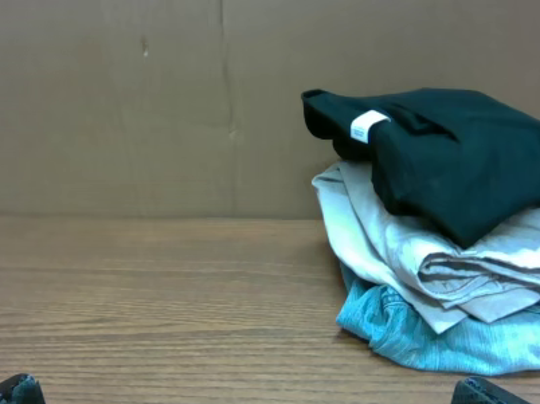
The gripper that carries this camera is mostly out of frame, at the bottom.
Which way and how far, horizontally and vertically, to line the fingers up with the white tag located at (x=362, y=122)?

Adjust 9.9 cm right and 0.6 cm up.

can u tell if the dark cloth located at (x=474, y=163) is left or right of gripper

My answer: right.

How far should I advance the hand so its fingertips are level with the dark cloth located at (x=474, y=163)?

Roughly 26.5 cm.

